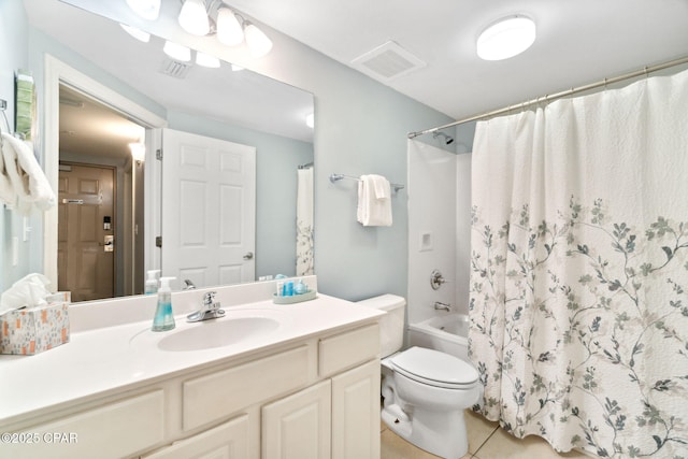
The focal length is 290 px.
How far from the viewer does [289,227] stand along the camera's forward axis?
1578 mm

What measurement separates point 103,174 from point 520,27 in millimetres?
1978

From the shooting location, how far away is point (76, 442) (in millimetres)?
613

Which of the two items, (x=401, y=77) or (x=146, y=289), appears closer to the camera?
(x=146, y=289)

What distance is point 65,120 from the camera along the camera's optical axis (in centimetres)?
98

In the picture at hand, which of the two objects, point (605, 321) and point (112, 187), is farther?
point (605, 321)

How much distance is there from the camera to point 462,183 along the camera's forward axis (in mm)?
2713

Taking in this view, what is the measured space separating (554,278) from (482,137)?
36.2 inches

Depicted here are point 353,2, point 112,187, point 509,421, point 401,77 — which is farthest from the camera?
point 401,77

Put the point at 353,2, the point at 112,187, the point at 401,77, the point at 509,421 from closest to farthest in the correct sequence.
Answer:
the point at 112,187, the point at 353,2, the point at 509,421, the point at 401,77

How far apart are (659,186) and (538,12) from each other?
3.21 feet

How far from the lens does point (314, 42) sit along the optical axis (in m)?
1.61

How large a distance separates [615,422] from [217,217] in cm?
211

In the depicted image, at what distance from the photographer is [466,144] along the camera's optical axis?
2707 mm

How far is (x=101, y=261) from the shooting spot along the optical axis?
3.49ft

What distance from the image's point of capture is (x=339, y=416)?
1.09 meters

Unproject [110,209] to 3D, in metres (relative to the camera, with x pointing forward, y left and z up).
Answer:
(1.08, 0.88, 0.08)

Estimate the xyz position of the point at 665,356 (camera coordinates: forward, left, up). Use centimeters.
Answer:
(126, -141, -56)

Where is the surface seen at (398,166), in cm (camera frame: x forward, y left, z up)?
(217, -41, 48)

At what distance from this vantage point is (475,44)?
1627 millimetres

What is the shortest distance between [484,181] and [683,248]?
2.92 feet

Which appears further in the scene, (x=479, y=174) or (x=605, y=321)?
(x=479, y=174)

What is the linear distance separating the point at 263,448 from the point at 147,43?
1.55 metres
